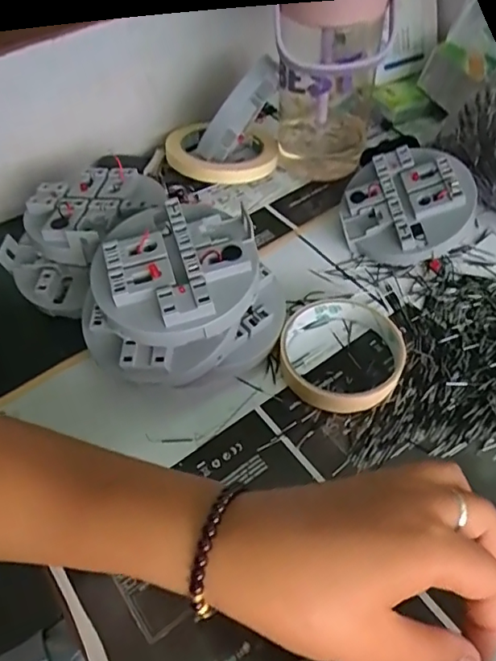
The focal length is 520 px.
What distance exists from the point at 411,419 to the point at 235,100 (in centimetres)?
27.6

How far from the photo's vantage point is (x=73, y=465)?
0.824ft

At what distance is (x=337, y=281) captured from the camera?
41.0 cm

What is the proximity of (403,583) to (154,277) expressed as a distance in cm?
20.3

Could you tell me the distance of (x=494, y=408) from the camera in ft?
1.091

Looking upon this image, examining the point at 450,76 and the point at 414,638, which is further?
the point at 450,76

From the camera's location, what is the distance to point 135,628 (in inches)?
10.79

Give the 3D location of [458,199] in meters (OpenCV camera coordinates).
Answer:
(0.158, -0.099, 0.389)

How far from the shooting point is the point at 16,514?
0.255 m

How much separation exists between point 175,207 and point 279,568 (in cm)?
22.7

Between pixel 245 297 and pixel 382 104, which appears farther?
pixel 382 104

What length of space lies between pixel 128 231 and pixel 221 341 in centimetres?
9.4

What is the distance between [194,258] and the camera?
1.016ft

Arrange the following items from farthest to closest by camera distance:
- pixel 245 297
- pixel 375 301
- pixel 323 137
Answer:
1. pixel 323 137
2. pixel 375 301
3. pixel 245 297

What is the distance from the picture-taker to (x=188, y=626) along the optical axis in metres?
0.269

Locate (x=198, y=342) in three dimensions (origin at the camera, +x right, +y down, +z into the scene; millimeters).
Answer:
(-29, 7, 304)

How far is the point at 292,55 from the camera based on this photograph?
0.400 meters

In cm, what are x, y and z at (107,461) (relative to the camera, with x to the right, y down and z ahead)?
(-6.7, 6.3, 24.8)

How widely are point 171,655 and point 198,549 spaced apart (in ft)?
0.359

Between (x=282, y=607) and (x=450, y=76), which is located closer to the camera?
(x=282, y=607)

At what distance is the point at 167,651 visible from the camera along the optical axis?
26.6 centimetres

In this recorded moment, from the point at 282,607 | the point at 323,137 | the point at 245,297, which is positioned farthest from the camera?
the point at 323,137

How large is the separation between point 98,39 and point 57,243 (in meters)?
0.184
